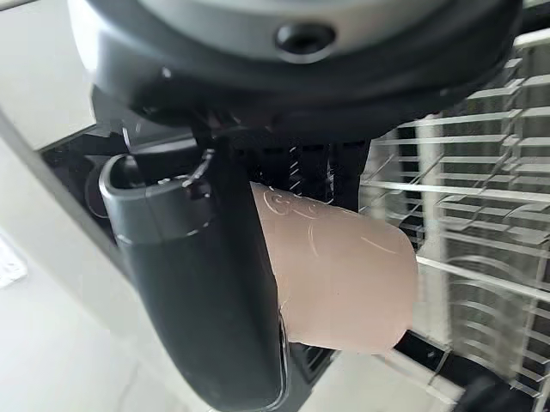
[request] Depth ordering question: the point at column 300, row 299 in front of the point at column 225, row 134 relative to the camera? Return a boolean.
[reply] false
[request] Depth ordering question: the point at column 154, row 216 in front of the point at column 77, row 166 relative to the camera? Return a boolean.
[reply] true
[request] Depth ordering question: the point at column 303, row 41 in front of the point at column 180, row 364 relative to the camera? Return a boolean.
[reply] true
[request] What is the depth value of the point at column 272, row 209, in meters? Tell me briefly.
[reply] Somewhere near 0.105 m.
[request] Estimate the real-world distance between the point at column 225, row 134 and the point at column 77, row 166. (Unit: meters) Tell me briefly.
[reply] Roughly 0.223 m.
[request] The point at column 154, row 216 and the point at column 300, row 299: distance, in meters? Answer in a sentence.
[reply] They're about 0.069 m apart.
